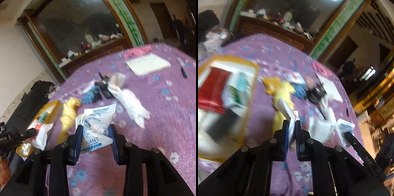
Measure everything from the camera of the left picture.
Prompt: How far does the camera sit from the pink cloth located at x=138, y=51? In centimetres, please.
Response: around 48.4 centimetres

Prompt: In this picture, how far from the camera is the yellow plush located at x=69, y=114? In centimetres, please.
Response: around 26.3 centimetres

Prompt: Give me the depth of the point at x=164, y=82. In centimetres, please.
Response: around 21.7 centimetres

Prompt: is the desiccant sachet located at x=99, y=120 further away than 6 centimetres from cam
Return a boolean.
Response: true

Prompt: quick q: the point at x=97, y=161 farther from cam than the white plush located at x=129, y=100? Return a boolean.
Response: false

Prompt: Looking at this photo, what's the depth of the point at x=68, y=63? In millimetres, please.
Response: around 1410 millimetres

